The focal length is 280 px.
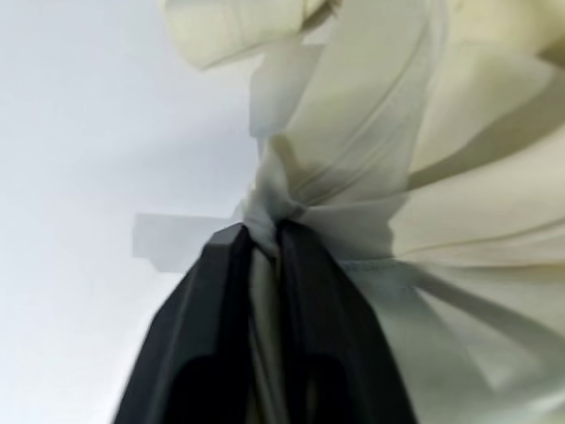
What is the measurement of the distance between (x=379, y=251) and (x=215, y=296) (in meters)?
0.05

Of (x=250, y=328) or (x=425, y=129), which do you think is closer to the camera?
(x=250, y=328)

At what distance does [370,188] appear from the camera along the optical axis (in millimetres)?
90

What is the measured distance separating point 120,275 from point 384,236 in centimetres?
9.6

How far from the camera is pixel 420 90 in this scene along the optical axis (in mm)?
89

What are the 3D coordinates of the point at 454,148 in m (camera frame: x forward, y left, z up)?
(0.087, -0.052, 0.019)

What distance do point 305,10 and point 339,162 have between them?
0.174 feet

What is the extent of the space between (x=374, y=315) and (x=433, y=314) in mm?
34

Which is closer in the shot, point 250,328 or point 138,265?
point 250,328

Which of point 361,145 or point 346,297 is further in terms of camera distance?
point 361,145

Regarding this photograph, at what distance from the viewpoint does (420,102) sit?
0.292 feet

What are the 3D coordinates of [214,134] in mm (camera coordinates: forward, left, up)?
(107, 25, 28)

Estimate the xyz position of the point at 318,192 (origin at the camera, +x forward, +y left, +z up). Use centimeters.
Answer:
(9.4, -1.2, 0.7)

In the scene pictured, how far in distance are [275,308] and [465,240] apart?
57 mm

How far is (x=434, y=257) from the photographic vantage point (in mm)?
83

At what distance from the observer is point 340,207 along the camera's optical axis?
0.09 m

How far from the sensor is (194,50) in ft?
0.35

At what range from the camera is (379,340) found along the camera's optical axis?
0.06m

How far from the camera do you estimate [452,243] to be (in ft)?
0.27

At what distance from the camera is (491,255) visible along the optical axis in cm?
7.9

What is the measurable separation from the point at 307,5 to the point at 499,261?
9.9 cm
